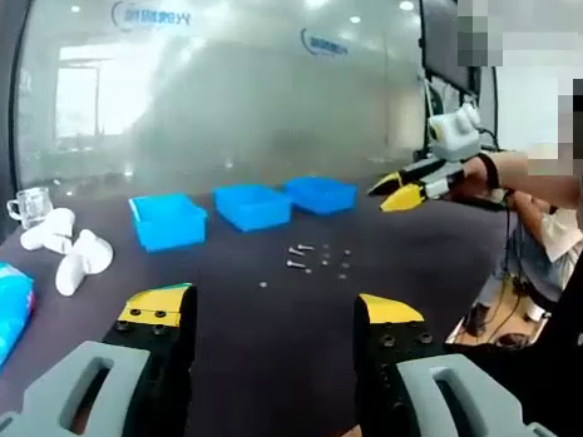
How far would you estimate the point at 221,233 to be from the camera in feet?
1.65

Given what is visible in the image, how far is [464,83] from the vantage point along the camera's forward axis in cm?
96.2

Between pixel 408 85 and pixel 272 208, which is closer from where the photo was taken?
pixel 272 208

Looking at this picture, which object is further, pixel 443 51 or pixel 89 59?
pixel 443 51

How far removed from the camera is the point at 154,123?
0.62 meters

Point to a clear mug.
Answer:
(31,207)

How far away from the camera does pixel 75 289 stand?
0.25 metres

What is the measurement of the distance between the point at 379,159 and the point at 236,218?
888 mm

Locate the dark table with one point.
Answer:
[247, 377]

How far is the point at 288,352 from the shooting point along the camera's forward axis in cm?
23.1

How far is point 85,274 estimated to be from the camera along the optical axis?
0.29 metres

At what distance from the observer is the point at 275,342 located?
243 mm

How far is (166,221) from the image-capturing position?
39.8 cm

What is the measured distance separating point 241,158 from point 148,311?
2.489 feet

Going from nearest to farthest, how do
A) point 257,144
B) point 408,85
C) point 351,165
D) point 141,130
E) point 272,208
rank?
point 272,208
point 141,130
point 257,144
point 351,165
point 408,85

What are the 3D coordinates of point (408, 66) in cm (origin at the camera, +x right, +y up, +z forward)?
(64.2, 78.6, 115.7)

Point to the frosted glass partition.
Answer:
[247,51]

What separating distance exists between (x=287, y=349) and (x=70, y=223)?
450mm

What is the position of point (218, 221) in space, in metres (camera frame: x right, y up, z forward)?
(-0.159, -0.007, 0.571)

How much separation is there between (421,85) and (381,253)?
131.3cm
